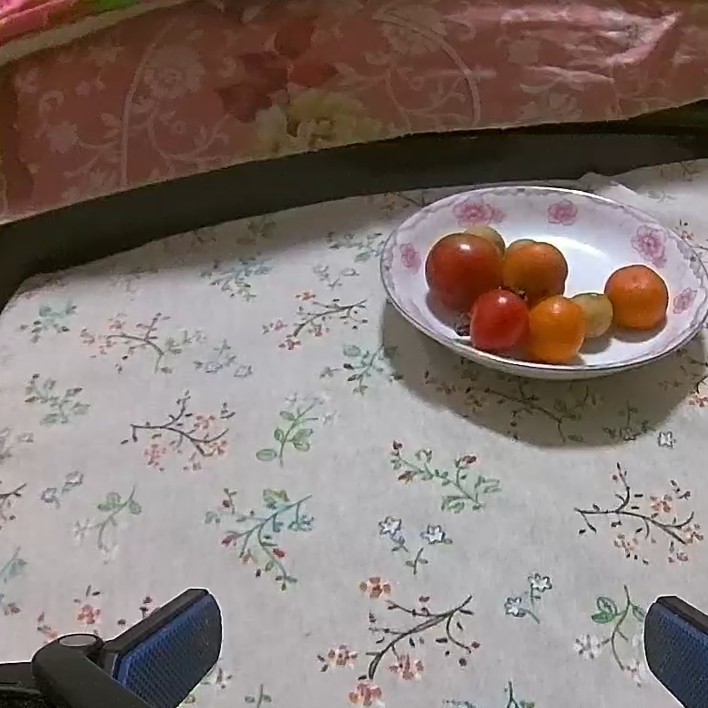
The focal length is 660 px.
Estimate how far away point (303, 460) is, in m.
0.293
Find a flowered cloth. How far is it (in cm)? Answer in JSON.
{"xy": [431, 547], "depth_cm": 26.3}
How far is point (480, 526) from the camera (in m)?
0.269
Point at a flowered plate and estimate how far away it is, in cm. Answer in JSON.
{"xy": [598, 232], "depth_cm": 39.2}
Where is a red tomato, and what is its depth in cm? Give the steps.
Pixel: (466, 264)
Edges: (432, 292), (493, 244)
Apparent size = sqrt((493 - 432)^2 + (292 - 244)^2) = 78 px
Actual size: about 4.1 cm
Depth = focal length * actual size / apparent size = 660 * 4.1 / 78 = 34.7 cm
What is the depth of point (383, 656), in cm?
23.0
